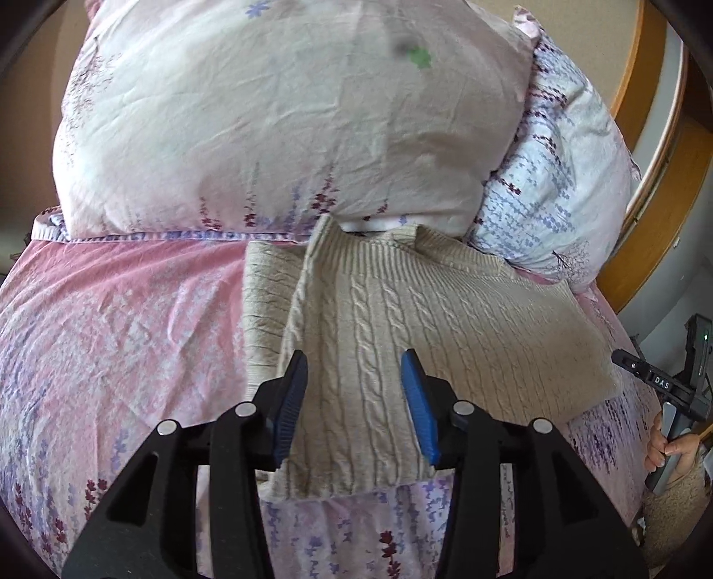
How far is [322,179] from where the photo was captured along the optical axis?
0.205 meters

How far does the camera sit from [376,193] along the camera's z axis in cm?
23.0

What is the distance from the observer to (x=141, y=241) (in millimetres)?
209

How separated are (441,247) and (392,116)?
17.0 cm

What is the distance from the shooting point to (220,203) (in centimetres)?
19.2

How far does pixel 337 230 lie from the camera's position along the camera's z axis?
246mm

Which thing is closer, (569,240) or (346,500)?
(346,500)

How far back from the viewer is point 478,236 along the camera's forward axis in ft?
1.113

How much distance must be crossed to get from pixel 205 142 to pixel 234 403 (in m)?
0.179

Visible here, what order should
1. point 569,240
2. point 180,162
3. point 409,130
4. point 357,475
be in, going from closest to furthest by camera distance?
point 357,475
point 180,162
point 409,130
point 569,240

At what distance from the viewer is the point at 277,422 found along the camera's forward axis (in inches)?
2.95

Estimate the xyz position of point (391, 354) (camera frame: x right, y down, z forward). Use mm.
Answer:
(25, 43, 181)

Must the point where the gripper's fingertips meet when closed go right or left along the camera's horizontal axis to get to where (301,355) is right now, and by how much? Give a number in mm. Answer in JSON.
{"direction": "left", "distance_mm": 23}

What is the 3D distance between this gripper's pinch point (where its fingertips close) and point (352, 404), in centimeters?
3.9

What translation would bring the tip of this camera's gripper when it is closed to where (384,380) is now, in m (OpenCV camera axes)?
(0.019, 0.022, 0.037)

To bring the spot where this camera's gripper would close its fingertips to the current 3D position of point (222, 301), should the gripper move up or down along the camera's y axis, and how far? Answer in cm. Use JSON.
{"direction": "up", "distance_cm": 2.7}

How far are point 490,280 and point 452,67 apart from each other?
0.258 meters

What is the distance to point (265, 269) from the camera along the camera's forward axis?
8.07 inches

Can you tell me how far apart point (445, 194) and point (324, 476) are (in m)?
0.263

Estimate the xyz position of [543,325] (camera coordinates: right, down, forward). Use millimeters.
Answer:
(225, 41, 269)

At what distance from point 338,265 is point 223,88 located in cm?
17.0

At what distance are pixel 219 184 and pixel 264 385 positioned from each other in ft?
0.522

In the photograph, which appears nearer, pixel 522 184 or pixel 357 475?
pixel 357 475

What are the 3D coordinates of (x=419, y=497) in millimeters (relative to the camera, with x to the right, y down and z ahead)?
(41, 131, 134)

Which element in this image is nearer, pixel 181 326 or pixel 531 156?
pixel 181 326

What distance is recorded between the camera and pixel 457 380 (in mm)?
177

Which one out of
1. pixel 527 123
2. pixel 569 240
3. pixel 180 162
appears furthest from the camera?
pixel 569 240
